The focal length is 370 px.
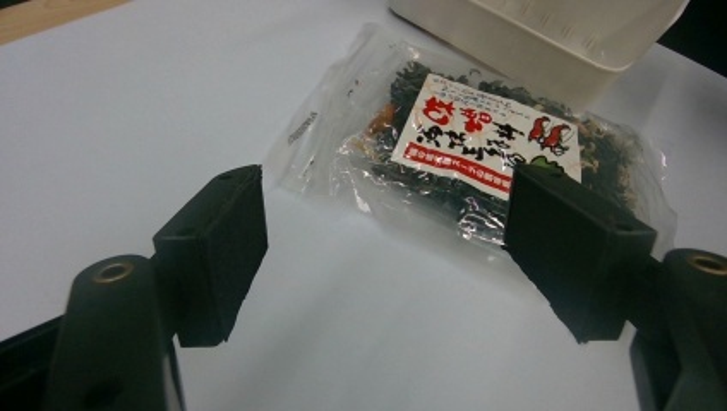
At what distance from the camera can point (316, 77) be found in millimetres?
295

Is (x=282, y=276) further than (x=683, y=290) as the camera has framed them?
Yes

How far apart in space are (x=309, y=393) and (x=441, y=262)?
10.3cm

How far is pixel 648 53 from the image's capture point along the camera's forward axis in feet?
1.363

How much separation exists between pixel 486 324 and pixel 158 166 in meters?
0.214

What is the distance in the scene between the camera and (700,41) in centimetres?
45.1

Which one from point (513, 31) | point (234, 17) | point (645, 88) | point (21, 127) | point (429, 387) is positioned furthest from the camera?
point (645, 88)

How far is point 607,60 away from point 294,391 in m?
0.400

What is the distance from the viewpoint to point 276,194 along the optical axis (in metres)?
0.230

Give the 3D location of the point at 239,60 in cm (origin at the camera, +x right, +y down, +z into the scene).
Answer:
(-9.6, -11.3, 29.0)

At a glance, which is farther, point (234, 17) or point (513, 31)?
point (234, 17)

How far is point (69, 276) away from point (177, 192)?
0.218 feet

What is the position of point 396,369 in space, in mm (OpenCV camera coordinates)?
(18, 82, 185)

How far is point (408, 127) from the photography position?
0.253 metres

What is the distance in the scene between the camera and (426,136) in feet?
0.820

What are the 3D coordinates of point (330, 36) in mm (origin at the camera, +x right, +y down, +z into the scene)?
(-28, -148, 326)

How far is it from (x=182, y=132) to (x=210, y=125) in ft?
0.058

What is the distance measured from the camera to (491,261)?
230mm

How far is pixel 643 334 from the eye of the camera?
0.226 ft

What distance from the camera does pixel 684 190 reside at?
30.0 cm

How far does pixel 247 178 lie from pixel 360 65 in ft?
0.749

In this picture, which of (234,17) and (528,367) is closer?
(528,367)

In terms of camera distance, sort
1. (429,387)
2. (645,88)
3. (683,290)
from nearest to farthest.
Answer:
(683,290)
(429,387)
(645,88)
